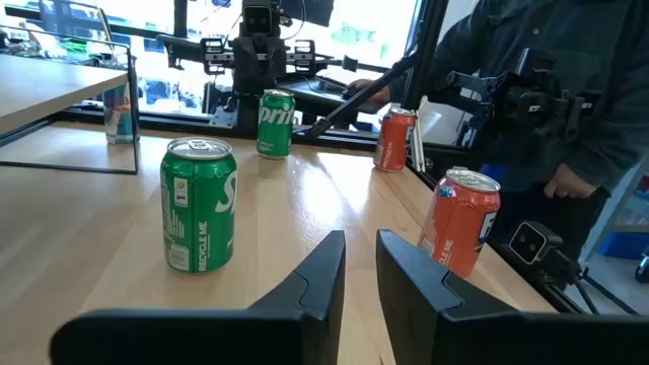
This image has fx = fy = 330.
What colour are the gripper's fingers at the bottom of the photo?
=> Black or dark grey
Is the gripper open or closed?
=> The gripper is open, with a gap between its two fingers.
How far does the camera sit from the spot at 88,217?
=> ~0.374 m
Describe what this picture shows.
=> A gripper points across a light wooden table with green and red drink cans on it, while a person in dark clothing stands at the right beside robotic equipment.
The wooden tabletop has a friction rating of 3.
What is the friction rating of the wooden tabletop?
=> The wooden tabletop's friction rating is 3.
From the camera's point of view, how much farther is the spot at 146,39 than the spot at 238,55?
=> ~2.457 m
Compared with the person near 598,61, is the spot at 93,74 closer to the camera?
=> Yes
